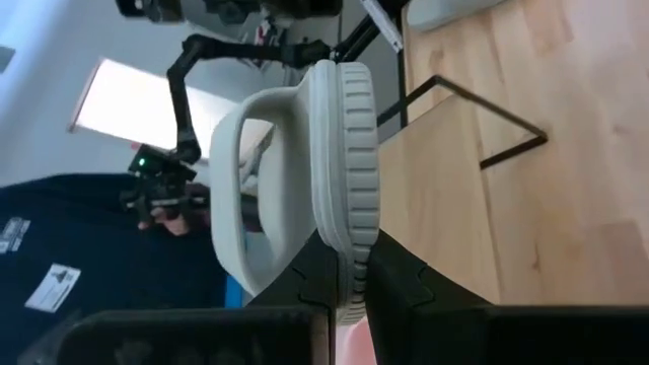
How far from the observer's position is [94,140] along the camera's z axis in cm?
343.4

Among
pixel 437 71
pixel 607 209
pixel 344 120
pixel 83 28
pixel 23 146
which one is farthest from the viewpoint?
pixel 83 28

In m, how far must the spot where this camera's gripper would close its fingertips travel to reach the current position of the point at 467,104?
0.256

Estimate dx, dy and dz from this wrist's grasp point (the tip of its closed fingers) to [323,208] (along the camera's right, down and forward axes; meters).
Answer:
(-0.010, -0.012, -0.027)

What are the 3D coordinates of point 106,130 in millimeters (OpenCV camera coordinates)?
(-2311, -534, 3499)

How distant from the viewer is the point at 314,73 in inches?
3.65

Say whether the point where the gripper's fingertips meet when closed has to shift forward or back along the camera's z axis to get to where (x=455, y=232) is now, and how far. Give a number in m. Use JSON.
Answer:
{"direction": "forward", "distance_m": 0.168}

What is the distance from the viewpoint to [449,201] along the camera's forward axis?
292mm

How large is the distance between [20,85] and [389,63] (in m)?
4.084

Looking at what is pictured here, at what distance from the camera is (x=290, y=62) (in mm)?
873

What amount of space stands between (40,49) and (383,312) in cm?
462.5

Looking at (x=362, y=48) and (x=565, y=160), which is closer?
(x=565, y=160)

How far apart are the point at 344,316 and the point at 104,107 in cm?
425.0

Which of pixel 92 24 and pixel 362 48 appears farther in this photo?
pixel 92 24

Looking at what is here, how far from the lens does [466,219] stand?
0.888 feet

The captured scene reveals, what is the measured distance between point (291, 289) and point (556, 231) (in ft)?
1.243

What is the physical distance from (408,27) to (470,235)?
22.34 inches

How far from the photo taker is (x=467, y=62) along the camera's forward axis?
1.698ft

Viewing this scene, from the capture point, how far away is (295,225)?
13.3 cm

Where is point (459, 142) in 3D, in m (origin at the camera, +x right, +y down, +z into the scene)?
(0.124, -0.034, 0.299)

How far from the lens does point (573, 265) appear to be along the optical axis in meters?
0.323

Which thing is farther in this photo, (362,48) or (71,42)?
(71,42)

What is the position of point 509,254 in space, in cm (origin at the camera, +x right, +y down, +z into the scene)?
(21.8, 8.7, 38.3)

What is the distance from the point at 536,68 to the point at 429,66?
0.216m

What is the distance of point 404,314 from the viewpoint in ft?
0.208

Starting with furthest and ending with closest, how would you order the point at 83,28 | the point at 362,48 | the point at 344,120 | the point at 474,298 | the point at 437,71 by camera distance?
the point at 83,28 > the point at 362,48 > the point at 437,71 > the point at 344,120 > the point at 474,298

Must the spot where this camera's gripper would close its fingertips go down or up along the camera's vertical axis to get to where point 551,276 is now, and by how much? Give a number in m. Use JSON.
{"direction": "down", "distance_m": 0.081}
